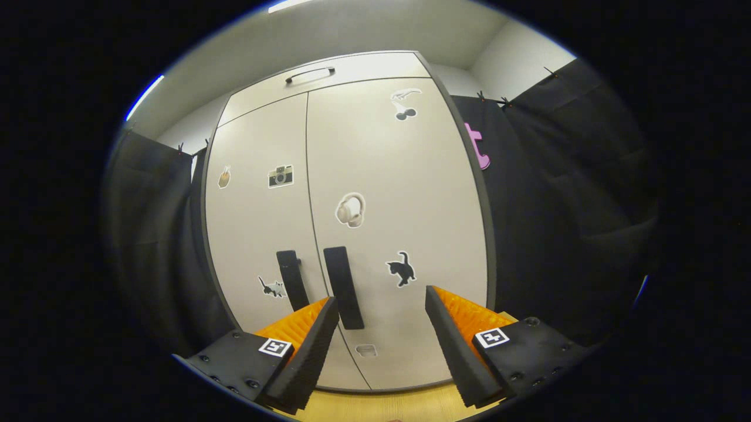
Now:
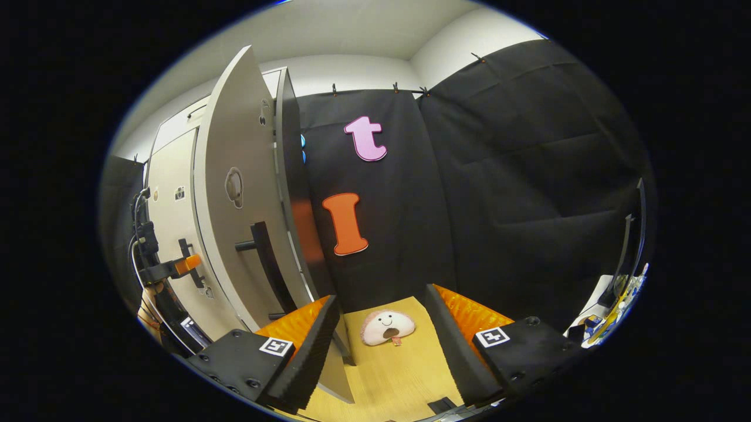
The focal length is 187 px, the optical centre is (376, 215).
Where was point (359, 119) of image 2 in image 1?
hidden
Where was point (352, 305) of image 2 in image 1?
hidden
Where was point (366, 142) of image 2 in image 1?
hidden
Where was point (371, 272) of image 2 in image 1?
hidden
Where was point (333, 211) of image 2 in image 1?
hidden
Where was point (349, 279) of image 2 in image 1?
hidden
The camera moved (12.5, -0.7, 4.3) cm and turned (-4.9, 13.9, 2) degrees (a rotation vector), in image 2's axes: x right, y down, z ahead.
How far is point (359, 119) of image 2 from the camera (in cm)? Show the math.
Same point in image 1: hidden, so can't triangulate
Depth ~ 84.9 cm
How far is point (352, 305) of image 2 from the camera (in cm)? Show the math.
Same point in image 1: hidden, so can't triangulate
Depth ~ 80.2 cm
